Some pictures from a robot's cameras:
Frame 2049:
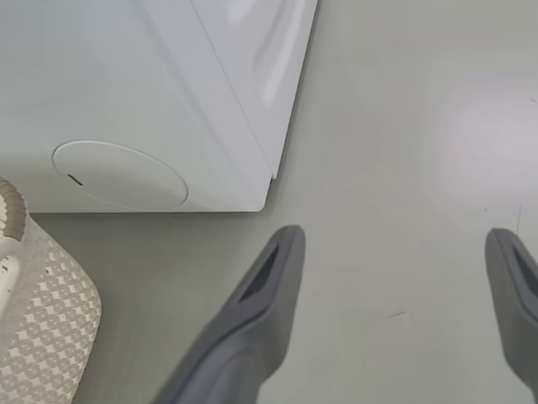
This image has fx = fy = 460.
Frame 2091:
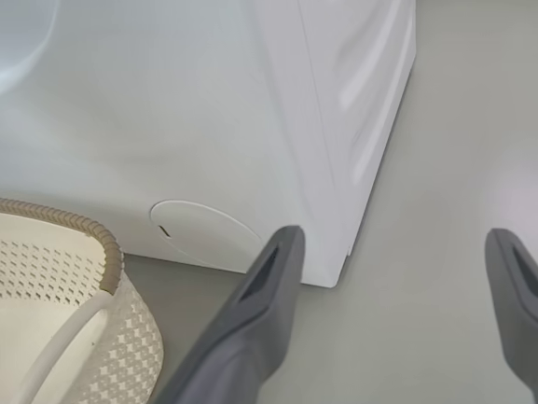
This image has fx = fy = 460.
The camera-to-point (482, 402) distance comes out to 340 millimetres.
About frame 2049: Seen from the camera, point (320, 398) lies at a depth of 350 millimetres.
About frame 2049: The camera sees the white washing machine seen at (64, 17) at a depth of 271 millimetres.
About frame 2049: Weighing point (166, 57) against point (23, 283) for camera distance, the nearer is point (166, 57).
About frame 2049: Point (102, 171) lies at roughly 410 millimetres from the camera.
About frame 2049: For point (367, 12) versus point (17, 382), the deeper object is point (367, 12).
